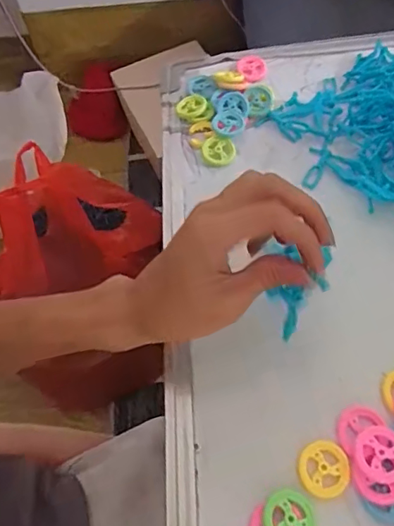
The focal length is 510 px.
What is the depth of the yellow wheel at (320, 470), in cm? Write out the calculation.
Opposite edges: (323, 439), (323, 500)
Real size ≈ 3.5 cm
Apparent size = 500 - 439 = 61 px
Depth = focal length * real size / apparent size = 510 * 3.5 / 61 = 29.3 cm
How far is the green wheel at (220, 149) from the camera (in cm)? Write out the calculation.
Opposite edges: (200, 152), (236, 152)
Real size ≈ 3.2 cm
Apparent size = 236 - 200 = 36 px
Depth = focal length * real size / apparent size = 510 * 3.2 / 36 = 45.3 cm
